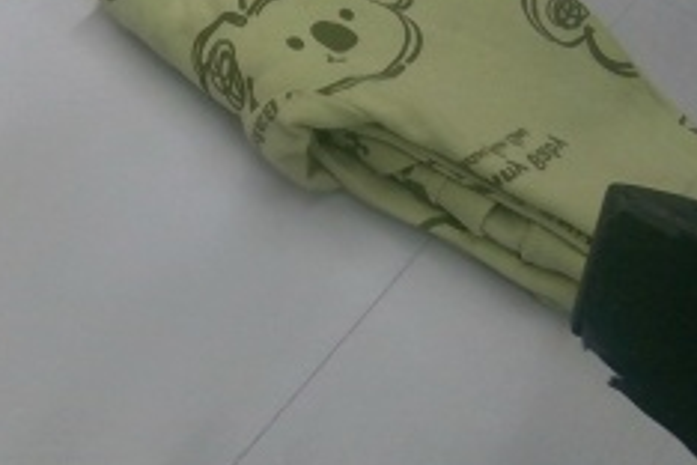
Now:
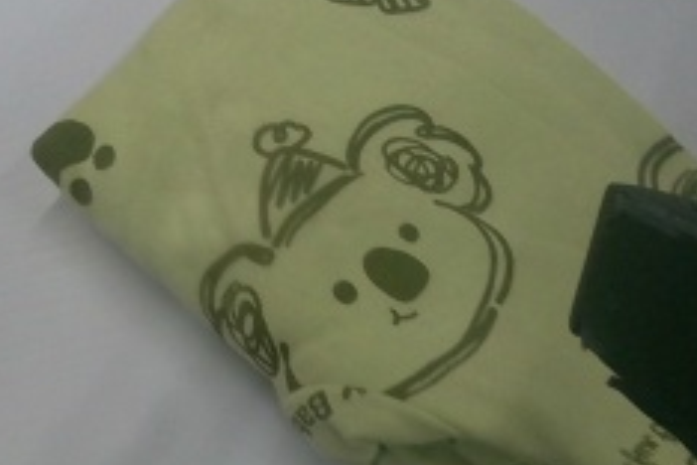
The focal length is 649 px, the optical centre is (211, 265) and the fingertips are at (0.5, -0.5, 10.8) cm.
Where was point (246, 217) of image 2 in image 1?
out of view
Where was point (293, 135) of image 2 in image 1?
out of view
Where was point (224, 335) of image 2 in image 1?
[208, 84]
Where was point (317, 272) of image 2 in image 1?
[276, 31]
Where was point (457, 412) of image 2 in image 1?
[366, 103]
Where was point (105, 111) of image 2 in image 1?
out of view
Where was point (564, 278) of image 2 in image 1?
[460, 56]
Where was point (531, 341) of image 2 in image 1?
[429, 83]
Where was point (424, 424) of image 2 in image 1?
[342, 110]
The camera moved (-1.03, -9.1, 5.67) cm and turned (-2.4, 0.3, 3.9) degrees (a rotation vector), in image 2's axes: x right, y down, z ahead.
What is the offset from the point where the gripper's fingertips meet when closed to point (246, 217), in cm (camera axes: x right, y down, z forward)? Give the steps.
In image 1: out of view, so can't triangulate
Estimated depth ≈ 16.3 cm
Right of the camera = (x - centre x) · depth / focal length = (246 - 211) · 16.3 / 649 = 0.9 cm
Down from the camera = (y - centre y) · depth / focal length = (217 - 265) · 16.3 / 649 = -1.2 cm
From the fingertips = (right, down, depth) - fingertips = (0.9, -1.2, 16.3) - (0.5, -0.5, 10.8) = (0.4, -0.7, 5.5) cm
Between the fingers? no
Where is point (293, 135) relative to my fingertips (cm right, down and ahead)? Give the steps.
In image 1: out of view, so can't triangulate
Estimated depth ≈ 17.1 cm
Right of the camera = (x - centre x) · depth / focal length = (293 - 211) · 17.1 / 649 = 2.2 cm
Down from the camera = (y - centre y) · depth / focal length = (135 - 265) · 17.1 / 649 = -3.4 cm
From the fingertips = (right, down, depth) - fingertips = (2.2, -3.4, 17.1) - (0.5, -0.5, 10.8) = (1.7, -2.9, 6.3) cm
Between the fingers? no
